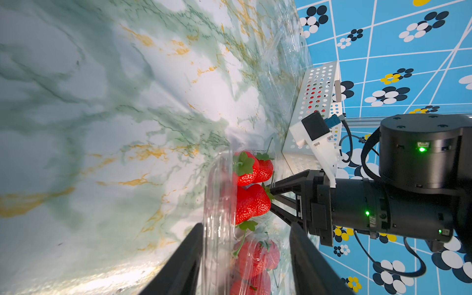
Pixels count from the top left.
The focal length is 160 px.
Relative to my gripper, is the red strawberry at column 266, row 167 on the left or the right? right
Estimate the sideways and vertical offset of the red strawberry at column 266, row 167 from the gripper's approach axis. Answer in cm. 3.3 to the right, 5.5 down
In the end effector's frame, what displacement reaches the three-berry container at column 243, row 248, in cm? 0.0 to the left, 13.6 down, 7.4 forward
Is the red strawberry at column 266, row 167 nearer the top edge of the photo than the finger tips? yes
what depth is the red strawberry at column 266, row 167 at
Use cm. 24.0
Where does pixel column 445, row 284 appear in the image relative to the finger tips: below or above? below
